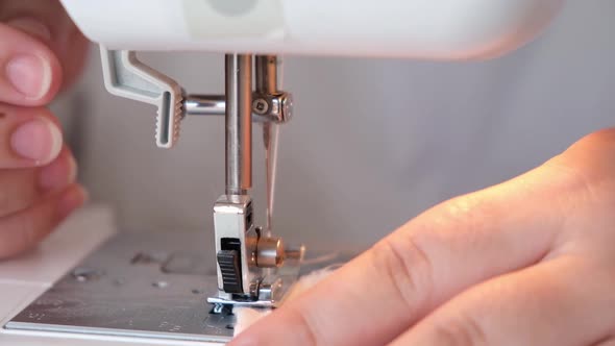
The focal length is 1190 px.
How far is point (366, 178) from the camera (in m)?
0.424
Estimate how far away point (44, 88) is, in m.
0.313
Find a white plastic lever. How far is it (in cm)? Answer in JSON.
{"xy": [145, 91], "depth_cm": 29.2}
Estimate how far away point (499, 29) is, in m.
0.253
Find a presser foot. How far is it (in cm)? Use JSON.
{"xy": [265, 286], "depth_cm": 30.4}
